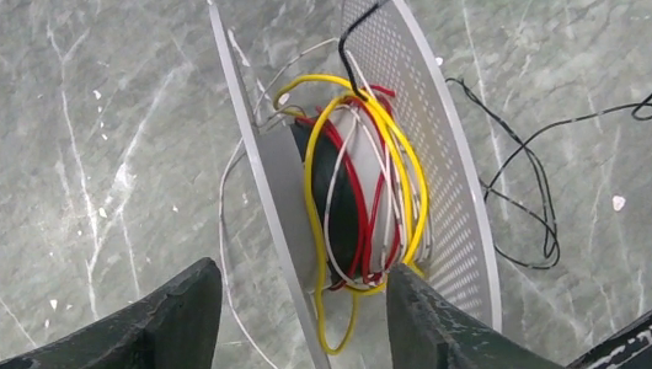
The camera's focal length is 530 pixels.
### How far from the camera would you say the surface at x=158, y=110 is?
I'd estimate 37.0 centimetres.

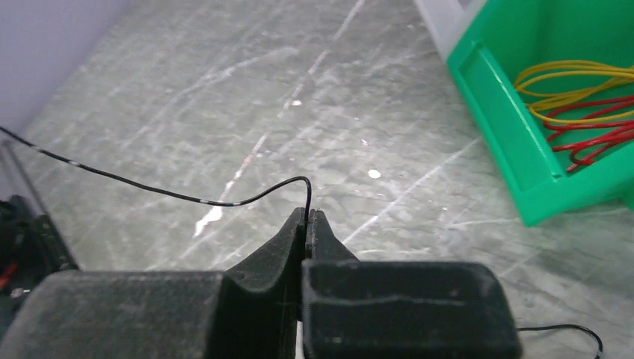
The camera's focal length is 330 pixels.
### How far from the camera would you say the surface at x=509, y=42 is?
I'd estimate 19.7 centimetres.

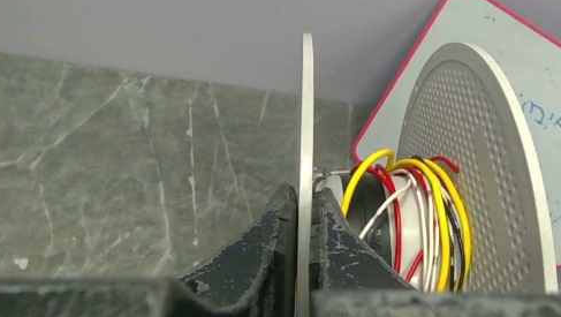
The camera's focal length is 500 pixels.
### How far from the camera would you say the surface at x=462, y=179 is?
I'd estimate 17.6 centimetres.

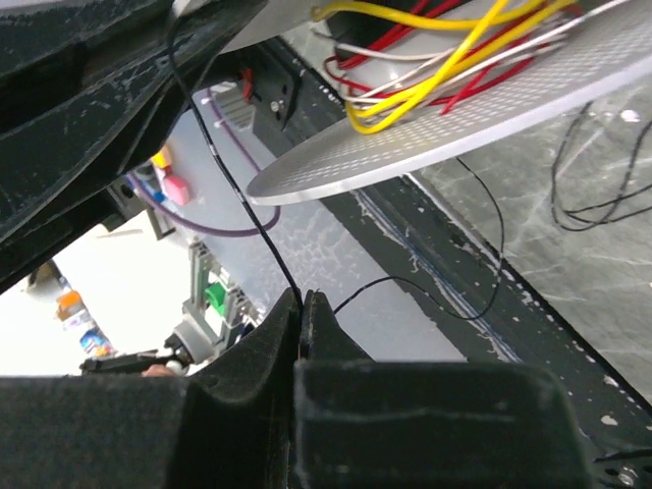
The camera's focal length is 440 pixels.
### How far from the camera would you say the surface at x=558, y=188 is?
I'd estimate 28.2 centimetres.

